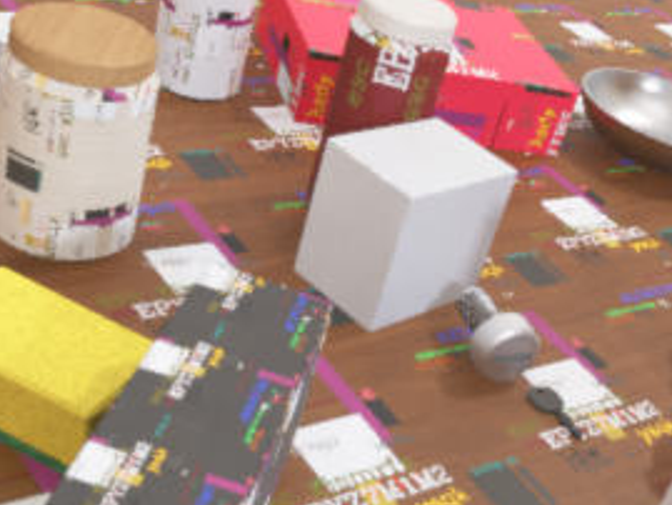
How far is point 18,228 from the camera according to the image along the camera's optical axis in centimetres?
61.3

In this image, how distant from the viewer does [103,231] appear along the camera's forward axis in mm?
621

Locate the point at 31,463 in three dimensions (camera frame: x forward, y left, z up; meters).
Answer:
(0.496, 0.131, -0.091)

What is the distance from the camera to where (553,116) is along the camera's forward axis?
0.892m

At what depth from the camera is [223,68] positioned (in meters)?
0.825

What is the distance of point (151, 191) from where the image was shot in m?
0.714

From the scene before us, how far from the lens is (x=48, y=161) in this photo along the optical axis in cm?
58.8

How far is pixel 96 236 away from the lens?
0.619 m

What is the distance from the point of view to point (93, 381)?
1.607 ft

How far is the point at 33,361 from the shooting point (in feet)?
1.614
